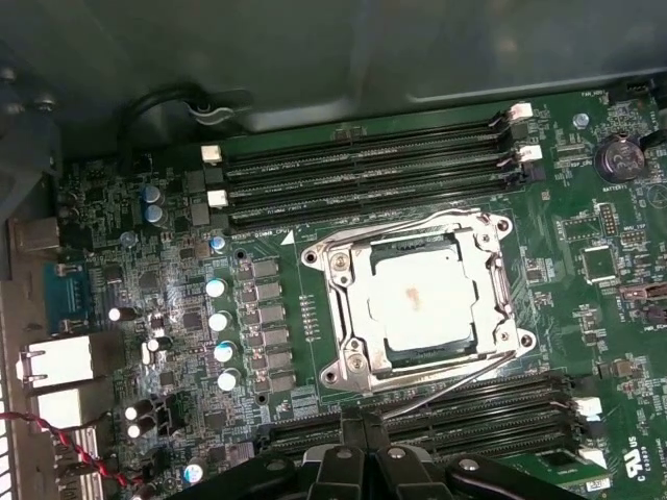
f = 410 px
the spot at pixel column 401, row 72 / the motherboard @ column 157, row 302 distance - 6 inches
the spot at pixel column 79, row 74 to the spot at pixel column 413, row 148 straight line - 5 inches
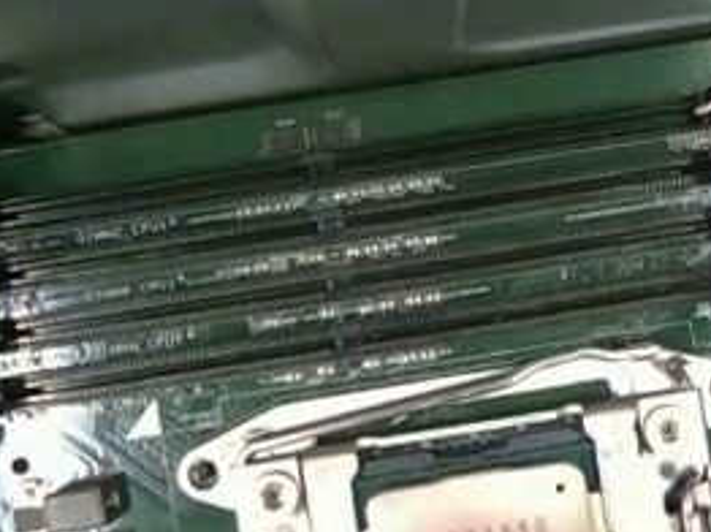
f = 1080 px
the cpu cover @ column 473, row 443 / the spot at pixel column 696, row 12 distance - 3 inches
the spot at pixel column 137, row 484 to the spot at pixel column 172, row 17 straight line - 3 inches
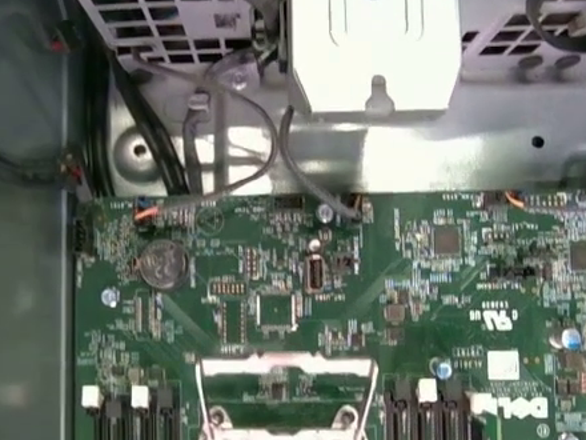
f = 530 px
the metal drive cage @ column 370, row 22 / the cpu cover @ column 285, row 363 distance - 5 inches
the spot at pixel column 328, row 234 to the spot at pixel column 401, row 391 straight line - 3 inches
